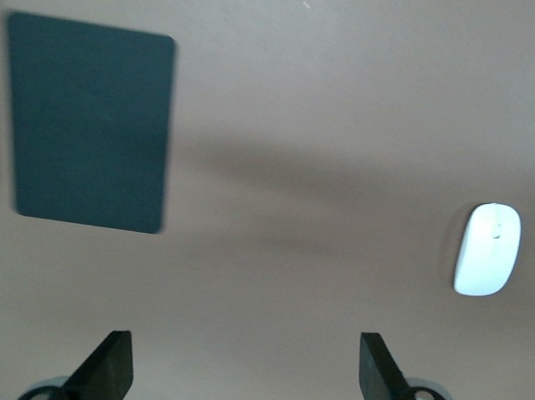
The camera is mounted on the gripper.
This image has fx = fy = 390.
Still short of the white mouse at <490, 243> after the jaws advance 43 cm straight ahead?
no
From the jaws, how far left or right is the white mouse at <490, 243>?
Approximately 24.7 cm right.
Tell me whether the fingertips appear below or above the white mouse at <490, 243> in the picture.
The fingertips appear below the white mouse at <490, 243> in the picture.
